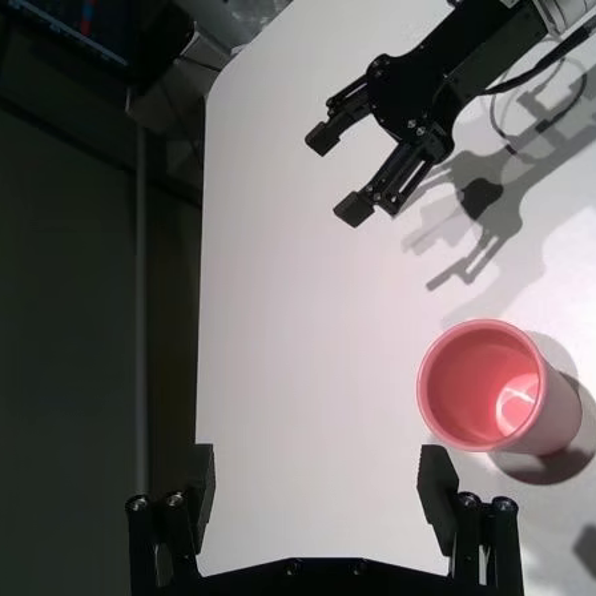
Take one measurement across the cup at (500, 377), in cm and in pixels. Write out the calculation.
True size ≈ 6.3 cm
Endpoints: (495, 452), (504, 321)
Size in pixels = √((504 − 495)² + (452 − 321)²) = 131 px
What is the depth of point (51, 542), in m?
0.831
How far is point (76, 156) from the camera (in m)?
1.325
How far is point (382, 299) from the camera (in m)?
0.425
